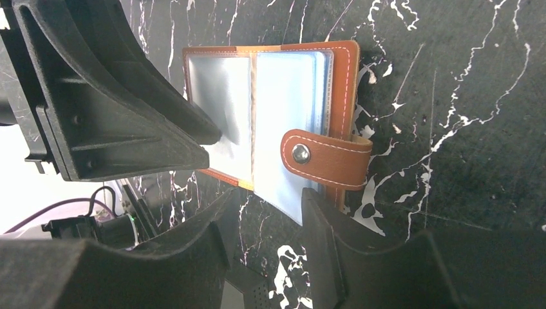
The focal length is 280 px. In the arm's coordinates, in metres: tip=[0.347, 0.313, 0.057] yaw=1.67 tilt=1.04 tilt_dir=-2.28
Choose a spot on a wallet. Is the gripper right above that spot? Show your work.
Wallet: at (273, 93)
Going straight down, the gripper lands at: (296, 180)
Error right in the picture ≈ -0.014 m
Error up in the picture ≈ 0.051 m
Picture right, in the arm's axes = (cos(yaw), sin(yaw)) = (cos(1.67), sin(1.67)) = (-0.099, 0.995)
Picture up, in the arm's axes = (-sin(yaw), cos(yaw)) = (-0.995, -0.099)
Move = error right × picture right + error up × picture up = -0.014 × (-0.099, 0.995) + 0.051 × (-0.995, -0.099) = (-0.049, -0.019) m
Goal = tip + move = (0.347, 0.313) + (-0.049, -0.019) = (0.298, 0.294) m
Length of the move = √((-0.049)² + (-0.019)²) = 0.053 m
Lined up (within 0.02 m)? 0.053 ≥ 0.02, so no
